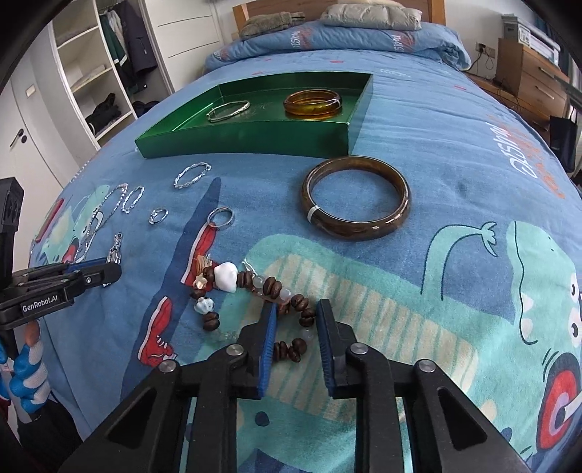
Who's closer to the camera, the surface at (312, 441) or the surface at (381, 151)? The surface at (312, 441).
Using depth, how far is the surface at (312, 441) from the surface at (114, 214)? About 297 mm.
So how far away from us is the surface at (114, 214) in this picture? About 207 mm.
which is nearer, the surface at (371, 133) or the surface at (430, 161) The surface at (430, 161).
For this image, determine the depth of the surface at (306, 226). About 138 mm.
